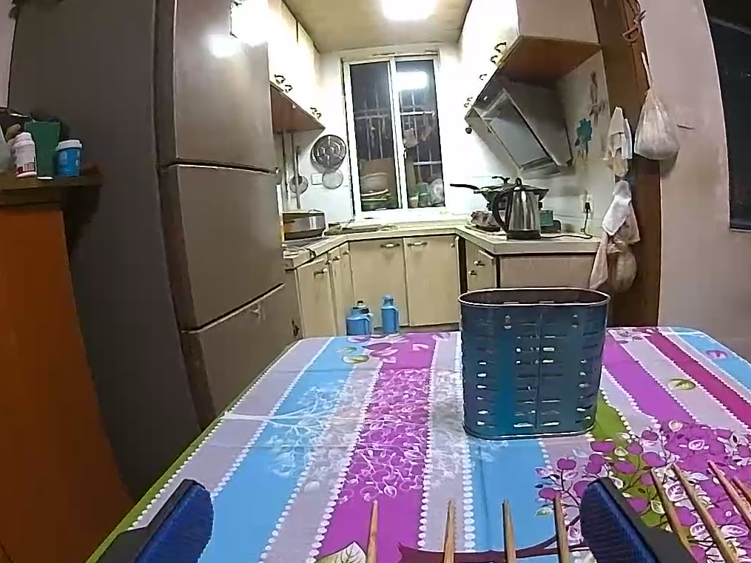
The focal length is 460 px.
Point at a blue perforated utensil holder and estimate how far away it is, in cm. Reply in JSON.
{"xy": [532, 348], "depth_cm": 42.9}
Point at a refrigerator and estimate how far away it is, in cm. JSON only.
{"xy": [186, 308], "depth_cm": 89.1}
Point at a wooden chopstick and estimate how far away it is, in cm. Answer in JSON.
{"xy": [450, 535], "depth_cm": 33.0}
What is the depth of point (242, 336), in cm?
109.8
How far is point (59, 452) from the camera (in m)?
0.729
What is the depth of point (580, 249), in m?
1.743
